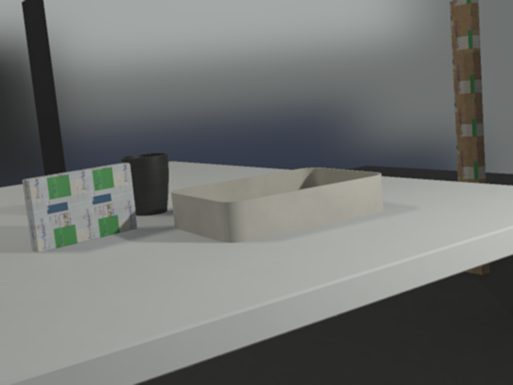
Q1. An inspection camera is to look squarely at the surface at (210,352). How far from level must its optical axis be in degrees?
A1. 1

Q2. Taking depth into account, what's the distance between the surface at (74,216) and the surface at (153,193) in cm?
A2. 16.0

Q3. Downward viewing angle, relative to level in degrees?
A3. 9

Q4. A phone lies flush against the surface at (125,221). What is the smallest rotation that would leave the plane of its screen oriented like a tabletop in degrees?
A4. 90

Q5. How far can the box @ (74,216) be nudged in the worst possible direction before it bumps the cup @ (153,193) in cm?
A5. 6.7

